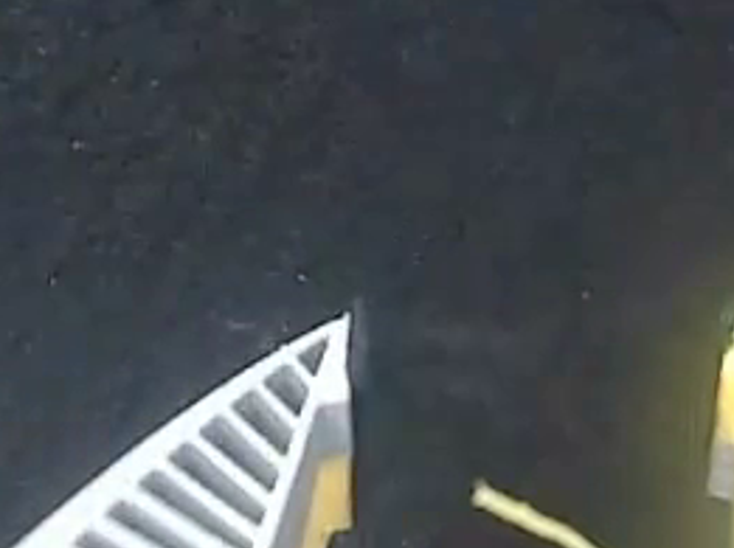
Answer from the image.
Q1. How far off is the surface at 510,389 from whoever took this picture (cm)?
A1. 22.3

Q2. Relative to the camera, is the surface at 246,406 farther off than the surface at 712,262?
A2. No

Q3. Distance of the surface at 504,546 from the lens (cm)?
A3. 21.6

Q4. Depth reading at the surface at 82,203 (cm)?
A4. 22.0

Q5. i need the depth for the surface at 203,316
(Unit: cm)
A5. 21.8

